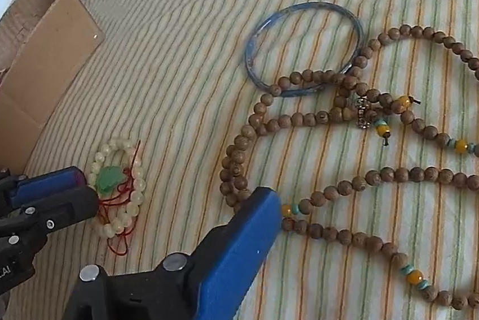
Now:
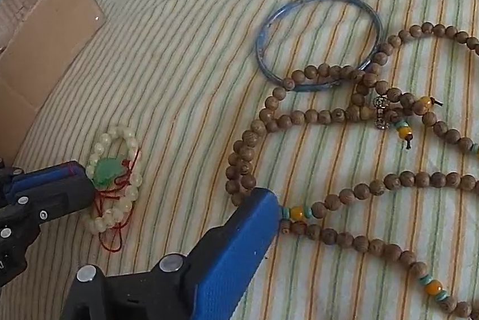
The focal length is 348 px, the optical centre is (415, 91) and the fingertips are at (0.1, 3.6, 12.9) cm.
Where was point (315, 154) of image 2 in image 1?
[302, 155]
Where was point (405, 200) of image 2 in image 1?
[386, 195]
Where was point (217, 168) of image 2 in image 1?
[212, 171]
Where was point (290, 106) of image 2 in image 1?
[278, 111]
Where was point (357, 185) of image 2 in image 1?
[340, 182]
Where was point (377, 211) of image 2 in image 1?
[360, 206]
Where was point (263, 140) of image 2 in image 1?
[253, 144]
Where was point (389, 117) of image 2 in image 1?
[368, 117]
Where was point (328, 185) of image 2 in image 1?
[314, 183]
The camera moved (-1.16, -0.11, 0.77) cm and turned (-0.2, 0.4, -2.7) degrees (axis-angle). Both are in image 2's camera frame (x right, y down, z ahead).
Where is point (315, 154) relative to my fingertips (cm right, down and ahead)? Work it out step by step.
In image 1: (302, 155)
Lens distortion: too large to triangulate
Estimated depth ≈ 14.7 cm
Right of the camera ≈ -4.4 cm
Down from the camera ≈ 2.8 cm
Offset = (right, down, depth) - fingertips = (-4.4, 2.8, 14.7) - (0.1, 3.6, 12.9) = (-4.5, -0.8, 1.8) cm
Is that point where the fingertips would close? no
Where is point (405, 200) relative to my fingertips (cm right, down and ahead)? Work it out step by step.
In image 1: (386, 195)
Lens distortion: small
Corrected for the turn = (386, 195) rotated by (0.2, -0.4, 2.7) degrees = (379, 192)
Shift in x = 379 - 405 = -26 px
Pixels from centre = 379 - 415 = -36 px
Depth = (focal length * move right - pixels from centre * move ahead) / shift = (348 * (-1.16) - (-36) * 0.77) / (-26) = (-403.68 - (-27.72)) / (-26) = -375.96 / (-26) = 14.5 cm
Right of the camera ≈ -0.4 cm
Down from the camera ≈ 4.7 cm
Offset = (right, down, depth) - fingertips = (-0.4, 4.7, 14.5) - (0.1, 3.6, 12.9) = (-0.5, 1.1, 1.6) cm
Is that point where the fingertips would close? maybe
